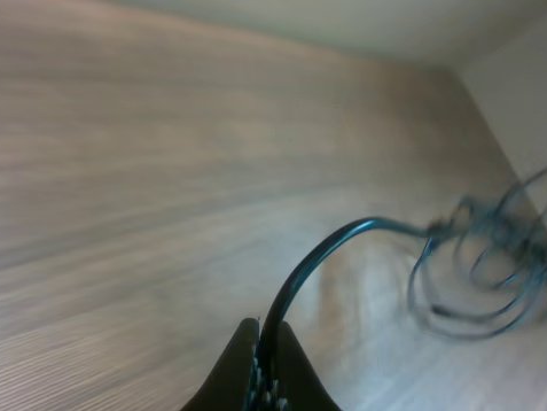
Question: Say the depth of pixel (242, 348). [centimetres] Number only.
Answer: 7.5

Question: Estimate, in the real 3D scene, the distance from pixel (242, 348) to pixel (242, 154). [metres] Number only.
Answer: 0.326

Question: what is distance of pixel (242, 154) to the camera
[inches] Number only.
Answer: 15.3

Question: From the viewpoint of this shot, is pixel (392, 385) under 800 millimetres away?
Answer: Yep

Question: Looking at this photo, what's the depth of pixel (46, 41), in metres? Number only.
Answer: 0.307

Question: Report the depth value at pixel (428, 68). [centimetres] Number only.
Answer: 85.1

